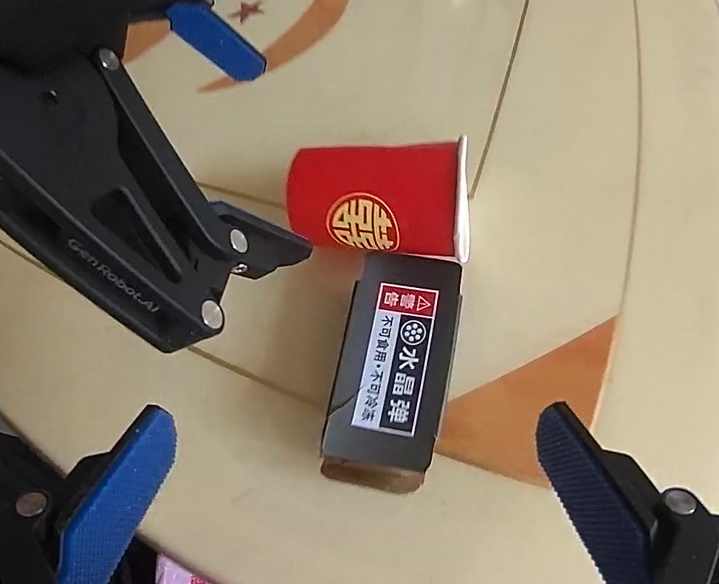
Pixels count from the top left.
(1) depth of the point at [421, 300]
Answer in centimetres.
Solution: 20.9 centimeters.
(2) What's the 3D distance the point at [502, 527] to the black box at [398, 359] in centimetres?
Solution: 10.0 centimeters.
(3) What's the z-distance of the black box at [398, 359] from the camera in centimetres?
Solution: 20.2 centimeters.
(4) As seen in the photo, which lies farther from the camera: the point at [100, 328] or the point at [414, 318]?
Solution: The point at [100, 328].
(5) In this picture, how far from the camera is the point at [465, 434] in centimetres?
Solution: 21.1 centimeters.
